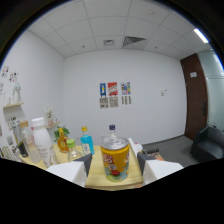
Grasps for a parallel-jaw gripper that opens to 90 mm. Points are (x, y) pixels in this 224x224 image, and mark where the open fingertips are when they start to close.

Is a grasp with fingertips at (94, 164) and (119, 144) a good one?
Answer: Yes

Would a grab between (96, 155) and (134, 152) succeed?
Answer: Yes

